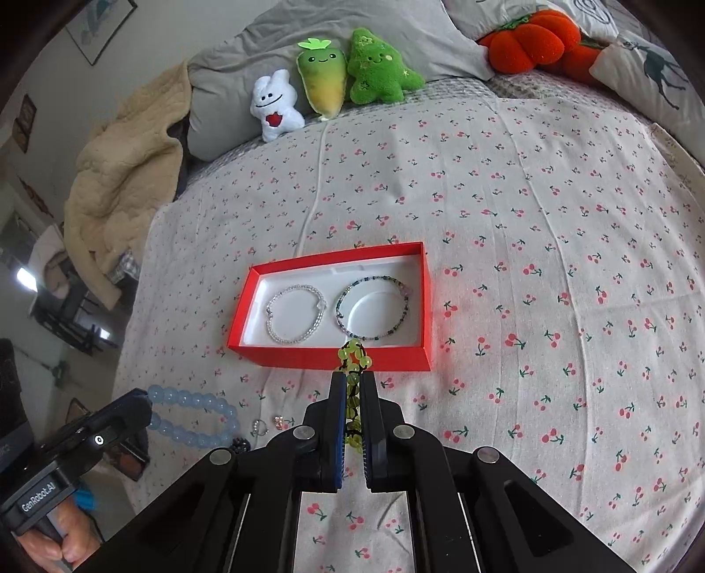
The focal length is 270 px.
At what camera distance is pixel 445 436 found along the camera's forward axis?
182 millimetres

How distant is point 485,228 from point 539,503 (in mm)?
256

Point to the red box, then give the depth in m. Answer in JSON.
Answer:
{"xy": [328, 352], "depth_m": 0.200}

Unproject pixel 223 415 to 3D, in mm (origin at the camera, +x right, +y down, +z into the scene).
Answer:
(-142, 115, 257)

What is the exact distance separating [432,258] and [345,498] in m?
0.234

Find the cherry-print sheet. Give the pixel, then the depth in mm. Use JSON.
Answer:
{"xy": [550, 308], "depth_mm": 191}

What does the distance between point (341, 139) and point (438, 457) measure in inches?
17.53

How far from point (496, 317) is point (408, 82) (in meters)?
0.525

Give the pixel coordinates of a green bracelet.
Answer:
(354,352)

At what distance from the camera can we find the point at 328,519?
173 mm

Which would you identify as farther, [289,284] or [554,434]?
[289,284]

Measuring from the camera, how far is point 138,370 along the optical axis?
1.212 ft

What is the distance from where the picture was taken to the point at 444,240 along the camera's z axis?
10.14 inches

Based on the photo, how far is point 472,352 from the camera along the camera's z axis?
205mm

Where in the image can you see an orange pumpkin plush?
(528,39)

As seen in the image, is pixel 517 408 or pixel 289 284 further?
pixel 289 284

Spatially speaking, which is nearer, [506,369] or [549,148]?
[506,369]

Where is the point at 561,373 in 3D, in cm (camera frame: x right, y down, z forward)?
(16.3, 4.9, 16.4)

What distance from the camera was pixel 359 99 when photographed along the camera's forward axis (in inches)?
17.92

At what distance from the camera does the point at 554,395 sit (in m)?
0.160

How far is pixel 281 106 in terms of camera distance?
47.5 centimetres
